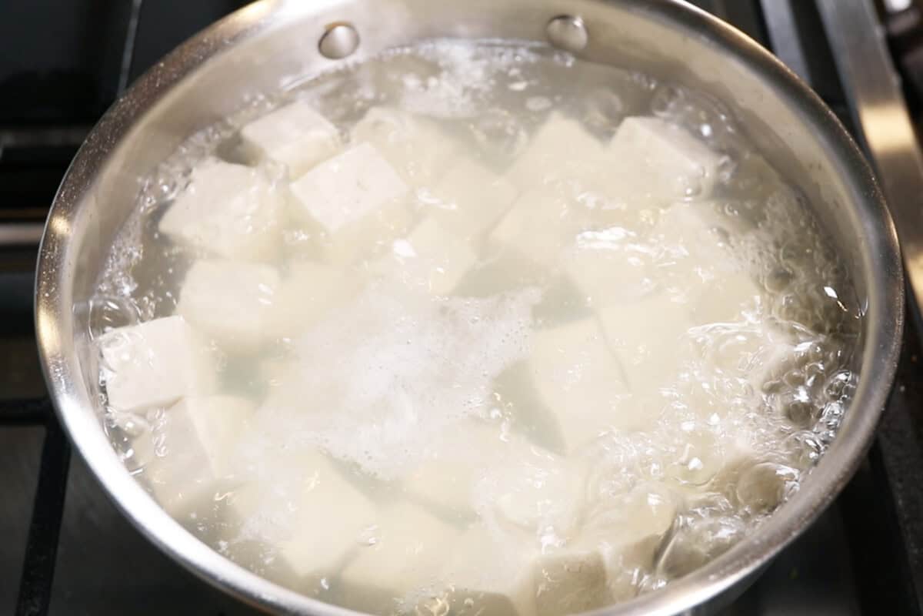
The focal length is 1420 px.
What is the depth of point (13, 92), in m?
0.463
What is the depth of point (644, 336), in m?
0.395
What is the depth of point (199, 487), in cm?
37.0
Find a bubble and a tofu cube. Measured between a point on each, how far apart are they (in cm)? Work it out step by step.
Bubble: at (766, 486), depth ≈ 36.4 cm
Tofu cube: at (304, 517), depth ≈ 36.6 cm
Difference across the image ≈ 11.9 cm
Depth difference = 36.6 − 36.4 = 0.2 cm
Straight-line distance = √(difference across the image² + depth difference²) = √(11.9² + 0.2²) = 11.9 cm
